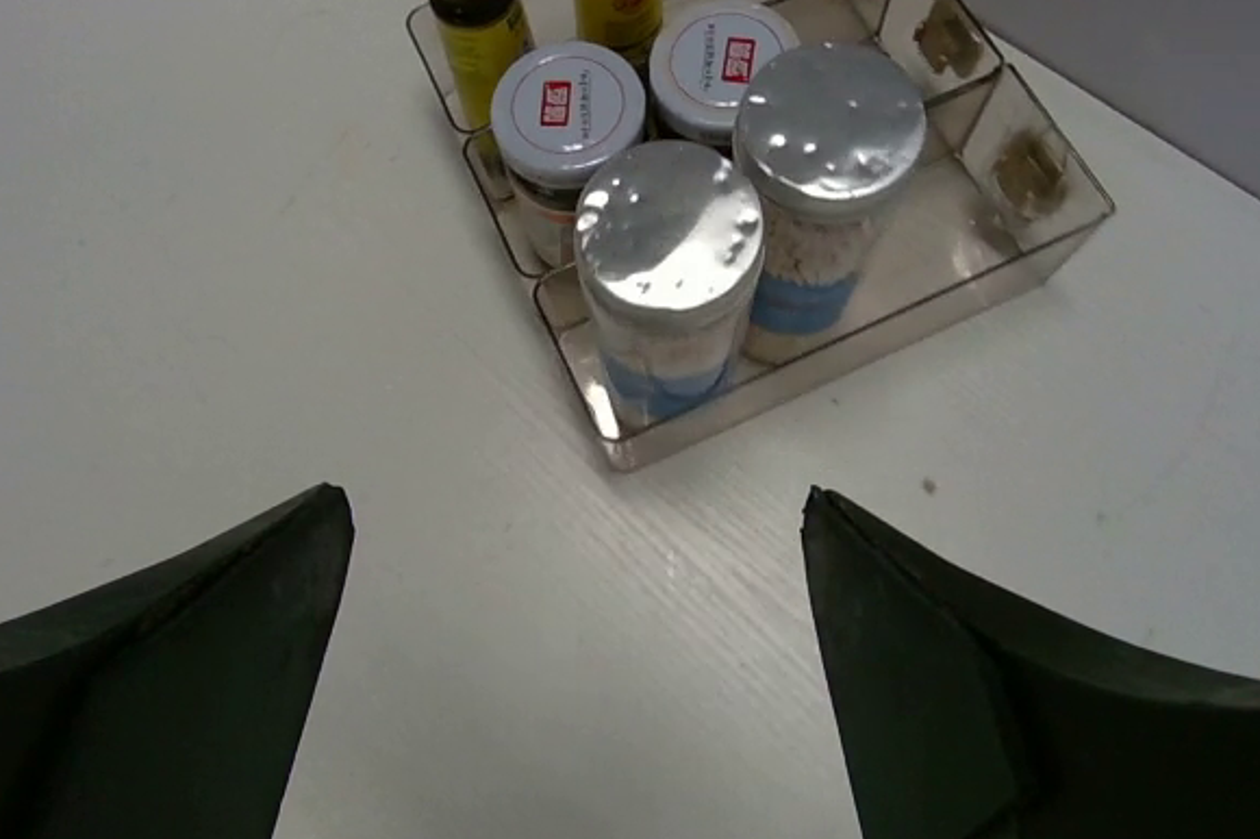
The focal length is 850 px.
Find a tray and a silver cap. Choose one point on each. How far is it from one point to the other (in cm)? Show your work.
Tray: at (1004, 201), depth ≈ 38.1 cm
Silver cap: at (830, 120), depth ≈ 26.1 cm
Offset across the image ≈ 11.0 cm
Depth offset = 38.1 − 26.1 = 12.0 cm
Total distance = √(offset across the image² + depth offset²) = √(11.0² + 12.0²) = 16.3 cm
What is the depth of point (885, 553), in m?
0.112
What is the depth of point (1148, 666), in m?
0.076
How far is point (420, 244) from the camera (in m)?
0.430
